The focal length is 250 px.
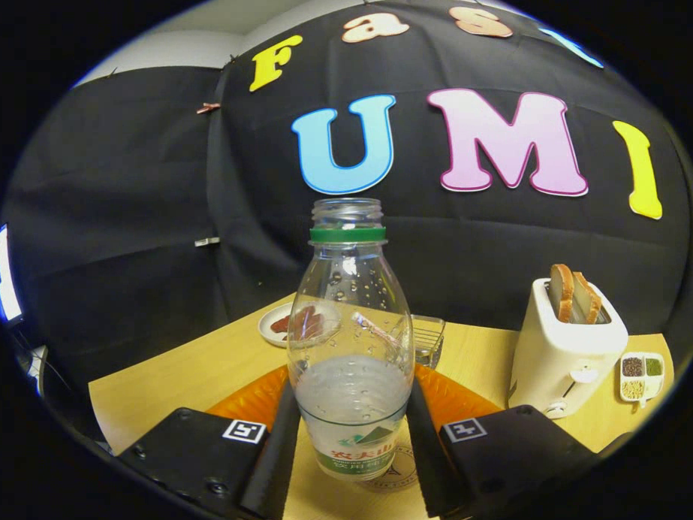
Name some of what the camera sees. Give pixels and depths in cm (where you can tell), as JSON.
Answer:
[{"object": "wooden table", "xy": [185, 379], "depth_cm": 37.3}, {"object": "small seasoning tray", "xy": [642, 375]}, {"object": "clear plastic bottle", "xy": [351, 341]}, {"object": "round printed coaster", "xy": [402, 466]}, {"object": "clear glass cup", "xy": [430, 338]}, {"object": "orange mat", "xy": [253, 400], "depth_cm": 9.1}]

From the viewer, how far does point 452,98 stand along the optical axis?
0.41 metres

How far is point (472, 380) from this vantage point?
30.7 centimetres

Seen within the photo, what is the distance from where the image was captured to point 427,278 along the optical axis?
0.58 metres

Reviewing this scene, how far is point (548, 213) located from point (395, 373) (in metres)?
0.52

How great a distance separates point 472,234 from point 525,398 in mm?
400

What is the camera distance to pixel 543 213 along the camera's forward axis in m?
0.38

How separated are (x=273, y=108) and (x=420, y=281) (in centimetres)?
81.8

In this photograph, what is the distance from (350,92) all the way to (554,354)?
2.523ft

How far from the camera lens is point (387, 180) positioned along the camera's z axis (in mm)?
560

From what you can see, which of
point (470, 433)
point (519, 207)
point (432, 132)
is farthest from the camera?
point (432, 132)

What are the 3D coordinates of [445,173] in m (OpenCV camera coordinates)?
(0.216, -0.222, 0.480)

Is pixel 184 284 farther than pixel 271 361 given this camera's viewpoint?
Yes

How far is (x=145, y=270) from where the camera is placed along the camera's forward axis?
73.6 cm

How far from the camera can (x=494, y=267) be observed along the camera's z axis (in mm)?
478

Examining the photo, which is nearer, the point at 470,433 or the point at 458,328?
the point at 470,433

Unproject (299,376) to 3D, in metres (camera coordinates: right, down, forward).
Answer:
(-0.021, 0.060, 0.098)

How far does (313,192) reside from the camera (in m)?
0.69
